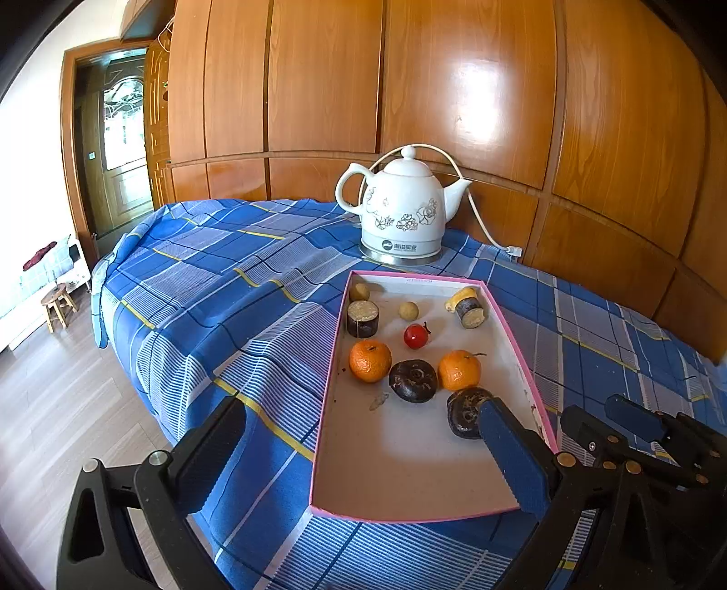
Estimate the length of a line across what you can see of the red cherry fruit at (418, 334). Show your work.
Physical size ≈ 3.0 cm
Edges: (404, 342), (428, 329)
Size in the image = sqrt((428 - 404)^2 + (342 - 329)^2) = 27 px
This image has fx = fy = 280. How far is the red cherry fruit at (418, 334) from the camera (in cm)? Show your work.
Distance from the camera = focal length * physical size / size in the image = 280 * 3.0 / 27 = 31.1 cm
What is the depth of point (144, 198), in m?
2.306
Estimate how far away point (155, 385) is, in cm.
25.8
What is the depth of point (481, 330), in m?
0.328
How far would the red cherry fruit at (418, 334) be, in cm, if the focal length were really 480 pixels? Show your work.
Distance from the camera = focal length * physical size / size in the image = 480 * 3.0 / 27 = 53.3 cm
